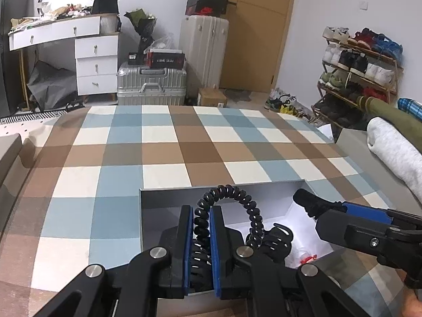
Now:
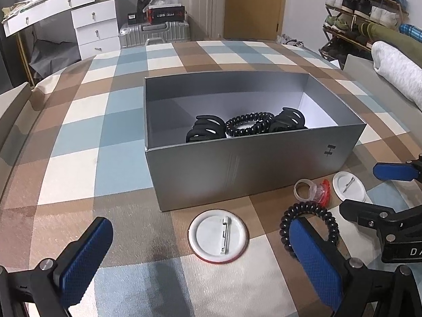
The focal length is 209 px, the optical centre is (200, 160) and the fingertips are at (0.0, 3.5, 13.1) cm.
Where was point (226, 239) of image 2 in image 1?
out of view
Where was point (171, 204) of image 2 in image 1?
[162, 315]
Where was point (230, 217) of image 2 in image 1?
out of view
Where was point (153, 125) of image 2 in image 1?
[147, 228]
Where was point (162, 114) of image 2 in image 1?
[155, 219]
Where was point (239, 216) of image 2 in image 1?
out of view
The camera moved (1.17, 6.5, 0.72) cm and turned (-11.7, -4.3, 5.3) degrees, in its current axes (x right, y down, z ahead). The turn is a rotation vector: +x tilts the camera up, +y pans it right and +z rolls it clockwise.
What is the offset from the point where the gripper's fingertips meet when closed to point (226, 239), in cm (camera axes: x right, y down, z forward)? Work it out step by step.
Match in image 1: out of view, so can't triangulate
Estimated depth ≈ 13.6 cm
Right of the camera ≈ 1.8 cm
Down from the camera ≈ 5.4 cm
Offset = (right, down, depth) - fingertips = (1.8, 5.4, 13.6) - (0.0, 3.5, 13.1) = (1.8, 1.9, 0.5) cm
Is that point where the fingertips would close? no
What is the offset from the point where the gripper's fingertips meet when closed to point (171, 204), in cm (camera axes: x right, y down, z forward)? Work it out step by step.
Match in image 1: (162, 315)
Lens distortion: too large to triangulate
Estimated depth ≈ 14.8 cm
Right of the camera = (x - centre x) * depth / focal length = (171 - 200) * 14.8 / 209 = -2.1 cm
Down from the camera = (y - centre y) * depth / focal length = (204 - 160) * 14.8 / 209 = 3.1 cm
Offset = (right, down, depth) - fingertips = (-2.1, 3.1, 14.8) - (0.0, 3.5, 13.1) = (-2.1, -0.4, 1.7) cm
Is that point where the fingertips would close? no
